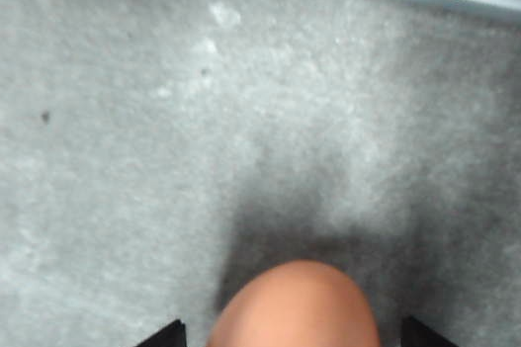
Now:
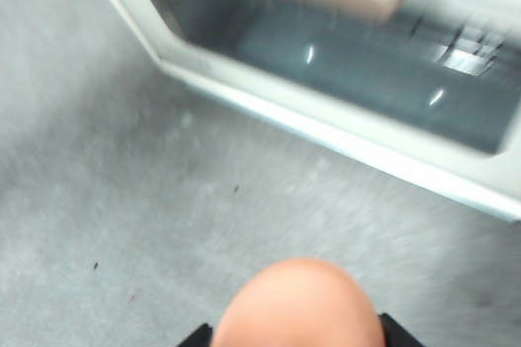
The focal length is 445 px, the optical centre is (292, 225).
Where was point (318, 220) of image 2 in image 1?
[243, 156]
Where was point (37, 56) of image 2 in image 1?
out of view
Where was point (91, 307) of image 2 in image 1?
out of view
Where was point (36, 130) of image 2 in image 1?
out of view
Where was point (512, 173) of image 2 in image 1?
out of view
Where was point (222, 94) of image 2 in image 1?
out of view
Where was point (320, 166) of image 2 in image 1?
[218, 18]
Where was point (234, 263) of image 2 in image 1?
[84, 289]
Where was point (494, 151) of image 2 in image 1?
out of view
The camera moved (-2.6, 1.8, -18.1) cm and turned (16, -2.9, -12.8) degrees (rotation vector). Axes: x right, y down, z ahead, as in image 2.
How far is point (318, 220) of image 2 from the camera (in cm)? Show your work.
Match in image 1: (243, 156)
Lens distortion: small
Corrected for the turn = (243, 156) rotated by (-16, 2.9, 12.8) degrees = (268, 274)
Parallax in y = 274 - 220 = 54 px
Pixels from centre = 274 - 225 = 49 px
Depth = (focal length × move down - pixels from centre × move ahead) / parallax = (445 × 1.8 - 49 × (-18.1)) / 54 = (801 - (-886.9)) / 54 = 1687.9 / 54 = 31.3 cm
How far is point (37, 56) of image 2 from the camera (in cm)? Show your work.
Match in image 1: out of view, so can't triangulate
Estimated depth ≈ 42.9 cm
